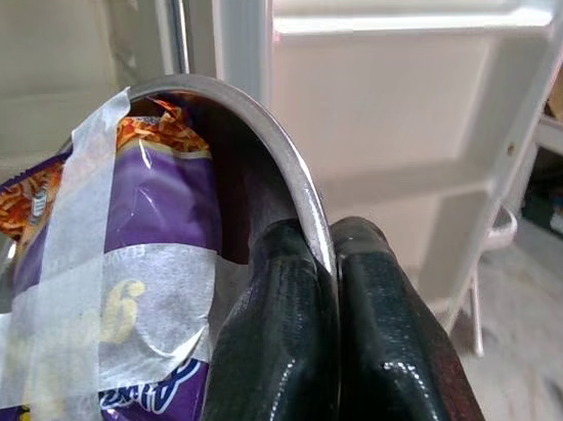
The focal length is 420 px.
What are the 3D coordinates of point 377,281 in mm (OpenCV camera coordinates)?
(16, 12, 68)

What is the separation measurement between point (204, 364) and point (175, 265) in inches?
1.06

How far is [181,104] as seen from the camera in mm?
137

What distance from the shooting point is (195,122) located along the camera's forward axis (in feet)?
0.454

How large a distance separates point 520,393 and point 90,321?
1115mm

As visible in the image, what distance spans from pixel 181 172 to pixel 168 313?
0.137 ft

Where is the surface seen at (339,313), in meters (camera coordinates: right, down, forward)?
(0.010, 0.018, 0.073)

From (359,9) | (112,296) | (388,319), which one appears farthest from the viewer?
(359,9)

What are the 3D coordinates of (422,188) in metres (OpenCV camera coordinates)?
(0.186, -0.029, 0.546)

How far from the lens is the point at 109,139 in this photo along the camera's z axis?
0.134 meters

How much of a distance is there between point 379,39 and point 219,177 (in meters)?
0.313

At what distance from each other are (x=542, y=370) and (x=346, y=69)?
0.991 meters

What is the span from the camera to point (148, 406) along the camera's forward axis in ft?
0.327

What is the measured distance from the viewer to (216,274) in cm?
11.8

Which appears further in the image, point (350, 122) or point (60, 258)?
point (350, 122)

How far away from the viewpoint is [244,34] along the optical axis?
37.3cm

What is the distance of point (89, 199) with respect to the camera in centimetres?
12.7

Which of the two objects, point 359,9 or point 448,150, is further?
point 448,150

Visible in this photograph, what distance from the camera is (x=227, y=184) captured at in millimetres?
131

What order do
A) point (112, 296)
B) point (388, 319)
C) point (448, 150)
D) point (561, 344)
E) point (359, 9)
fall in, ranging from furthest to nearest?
1. point (561, 344)
2. point (448, 150)
3. point (359, 9)
4. point (112, 296)
5. point (388, 319)

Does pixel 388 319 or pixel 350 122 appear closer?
pixel 388 319

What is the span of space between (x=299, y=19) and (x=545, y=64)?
0.328m

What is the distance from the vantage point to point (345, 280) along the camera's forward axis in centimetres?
7.3
